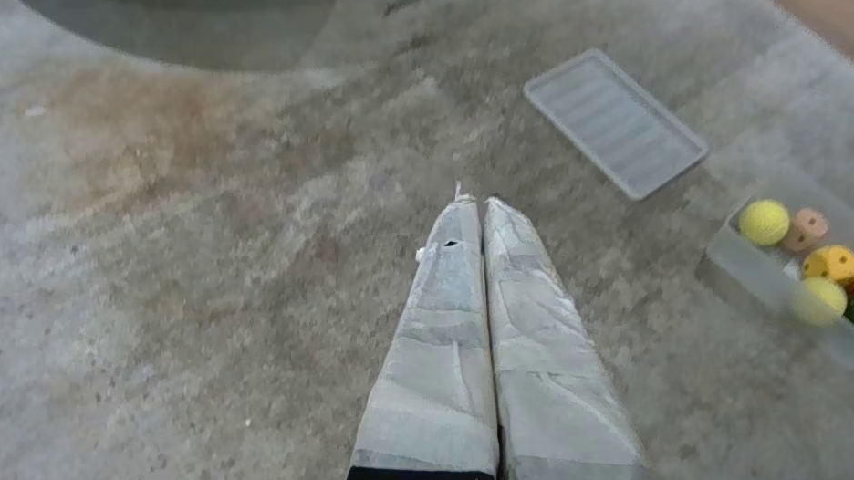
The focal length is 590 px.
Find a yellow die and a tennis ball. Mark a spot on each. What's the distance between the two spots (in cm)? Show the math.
Yellow die: pixel (834, 264), depth ≈ 79.9 cm
Tennis ball: pixel (765, 220), depth ≈ 82.0 cm
Gap in the image plane ≈ 10.4 cm
Depth gap = 82.0 - 79.9 = 2.1 cm
Straight-line distance = √(gap in the image plane² + depth gap²) = √(10.4² + 2.1²) = 10.6 cm
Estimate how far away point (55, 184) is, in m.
0.787
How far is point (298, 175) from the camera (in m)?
0.836
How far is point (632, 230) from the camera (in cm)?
85.3
